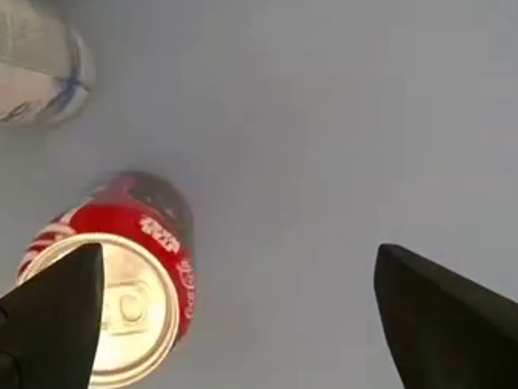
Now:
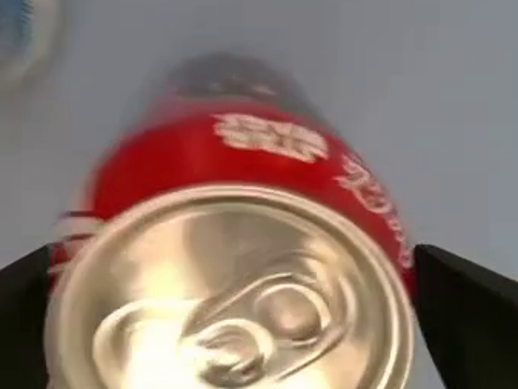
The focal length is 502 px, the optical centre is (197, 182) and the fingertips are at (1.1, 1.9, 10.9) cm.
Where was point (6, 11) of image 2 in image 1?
[63, 98]
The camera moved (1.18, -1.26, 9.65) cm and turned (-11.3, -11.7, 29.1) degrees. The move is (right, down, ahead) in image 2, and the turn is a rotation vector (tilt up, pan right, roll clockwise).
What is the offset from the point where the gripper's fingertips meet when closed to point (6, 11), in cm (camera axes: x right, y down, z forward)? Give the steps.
Match in image 1: (63, 98)
Lens distortion: small
Corrected for the turn = (63, 98) rotated by (11.3, 11.7, -29.1) degrees = (113, 53)
Disparity in x = 113 − 6 = 107 px
Pixels from centre = 113 − 197 = -84 px
Depth = (focal length × move right − pixels from centre × move ahead) / disparity = (502 × 1.18 − (-84) × 9.65) / 107 = (592.36 − (-810.6)) / 107 = 1402.96 / 107 = 13.1 cm
Right of the camera = (x − centre x) × depth / focal length = (6 − 197) × 13.1 / 502 = -5.0 cm
Down from the camera = (y − centre y) × depth / focal length = (11 − 182) × 13.1 / 502 = -4.5 cm
From the fingertips = (right, down, depth) − fingertips = (-5.0, -4.5, 13.1) − (1.1, 1.9, 10.9) = (-6.1, -6.4, 2.2) cm
Between the fingers? no
